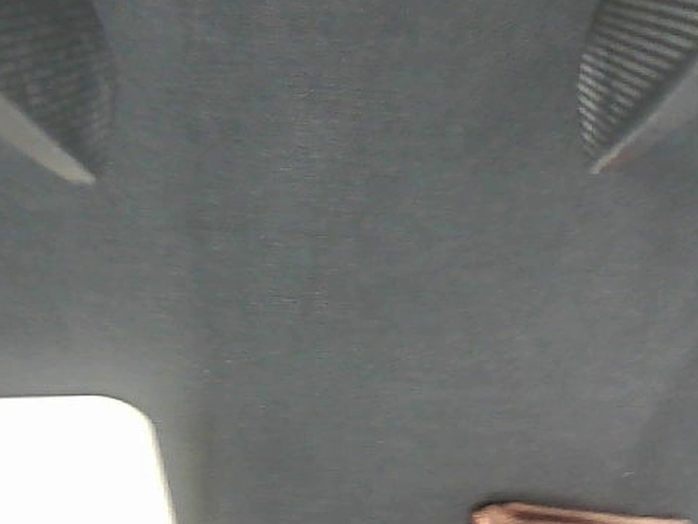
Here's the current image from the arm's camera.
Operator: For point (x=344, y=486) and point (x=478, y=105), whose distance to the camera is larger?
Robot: Point (x=344, y=486)
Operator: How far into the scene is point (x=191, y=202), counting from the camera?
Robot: 324 millimetres
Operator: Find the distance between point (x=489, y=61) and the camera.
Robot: 294 millimetres
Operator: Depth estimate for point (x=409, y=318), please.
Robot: 359 millimetres
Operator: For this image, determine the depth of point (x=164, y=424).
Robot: 391 millimetres
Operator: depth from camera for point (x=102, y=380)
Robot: 373 millimetres
